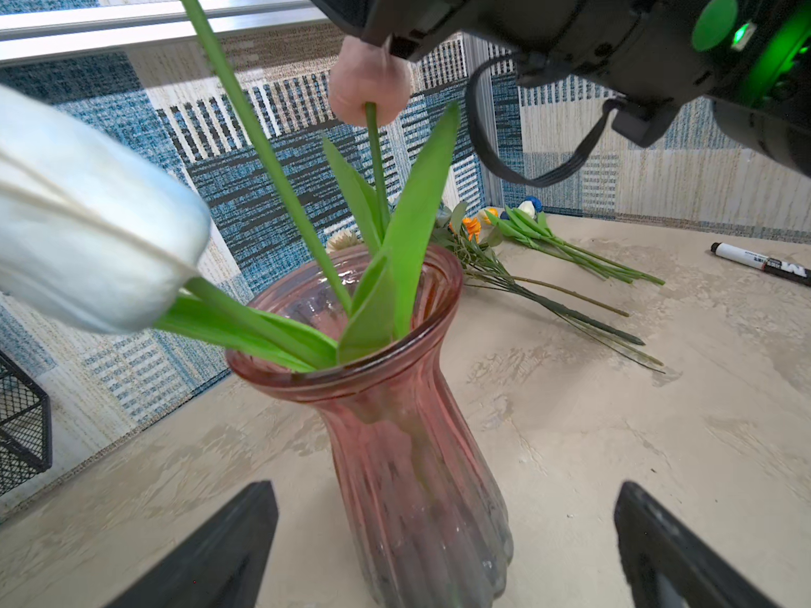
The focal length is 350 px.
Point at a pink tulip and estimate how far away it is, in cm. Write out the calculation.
Pixel: (368, 81)
Edge pixels: (329, 73), (408, 100)
Apparent size = √((408 − 329)² + (100 − 73)²) = 83 px
Physical size ≈ 3.4 cm
Distance = focal length × physical size ÷ apparent size = 350 × 3.4 ÷ 83 = 14.3 cm
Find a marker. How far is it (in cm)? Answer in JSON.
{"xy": [786, 271], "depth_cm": 41.8}
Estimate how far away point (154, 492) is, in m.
0.355
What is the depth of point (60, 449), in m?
0.400
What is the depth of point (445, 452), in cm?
17.3
